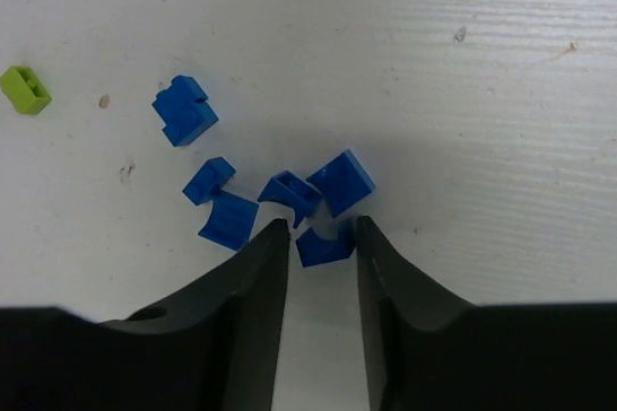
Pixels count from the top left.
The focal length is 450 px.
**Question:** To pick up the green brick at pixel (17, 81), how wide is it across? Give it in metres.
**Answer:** 0.012 metres

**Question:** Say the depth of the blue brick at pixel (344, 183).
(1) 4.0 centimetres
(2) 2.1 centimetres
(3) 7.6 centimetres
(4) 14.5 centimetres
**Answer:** (4) 14.5 centimetres

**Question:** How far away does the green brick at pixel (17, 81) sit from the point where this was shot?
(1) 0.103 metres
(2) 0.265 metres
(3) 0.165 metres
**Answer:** (3) 0.165 metres

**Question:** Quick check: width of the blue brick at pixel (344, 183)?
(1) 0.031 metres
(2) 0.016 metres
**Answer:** (2) 0.016 metres

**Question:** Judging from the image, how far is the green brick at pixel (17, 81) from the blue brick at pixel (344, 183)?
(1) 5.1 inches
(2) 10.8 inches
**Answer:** (1) 5.1 inches

